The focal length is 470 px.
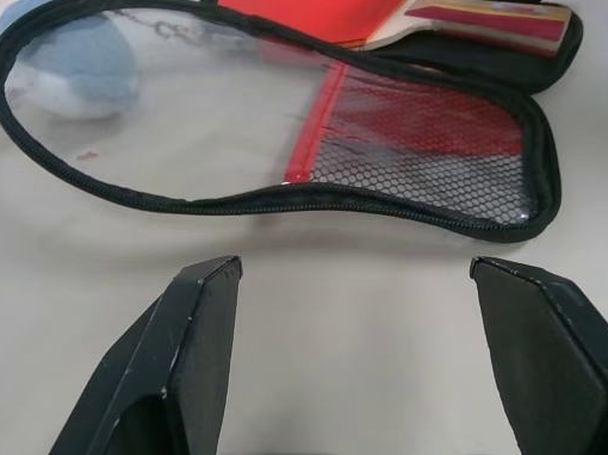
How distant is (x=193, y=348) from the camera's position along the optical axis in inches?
2.63

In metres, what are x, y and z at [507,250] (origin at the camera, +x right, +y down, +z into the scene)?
(0.087, 0.010, 0.197)

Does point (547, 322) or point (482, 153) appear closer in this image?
point (547, 322)

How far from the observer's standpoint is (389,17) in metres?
0.293

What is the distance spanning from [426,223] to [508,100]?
0.105m

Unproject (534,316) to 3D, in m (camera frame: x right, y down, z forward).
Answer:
(0.038, 0.015, 0.075)

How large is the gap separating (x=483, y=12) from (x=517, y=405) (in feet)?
0.878

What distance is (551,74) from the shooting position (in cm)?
26.7

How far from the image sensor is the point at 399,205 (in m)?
0.191

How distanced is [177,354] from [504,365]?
0.194 ft

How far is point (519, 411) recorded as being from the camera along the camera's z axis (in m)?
0.080

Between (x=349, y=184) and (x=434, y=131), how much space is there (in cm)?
6.2

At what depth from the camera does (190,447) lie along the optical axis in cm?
6.4

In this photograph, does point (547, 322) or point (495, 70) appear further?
point (495, 70)

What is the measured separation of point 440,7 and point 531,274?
26.0cm

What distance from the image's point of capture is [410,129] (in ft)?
0.765

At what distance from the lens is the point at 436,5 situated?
29.3cm

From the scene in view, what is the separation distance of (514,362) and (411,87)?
0.671 feet

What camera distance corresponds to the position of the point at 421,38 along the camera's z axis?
0.295 meters

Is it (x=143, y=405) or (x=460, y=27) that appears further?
(x=460, y=27)

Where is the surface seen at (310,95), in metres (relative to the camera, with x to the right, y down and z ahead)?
(0.004, -0.071, 0.253)
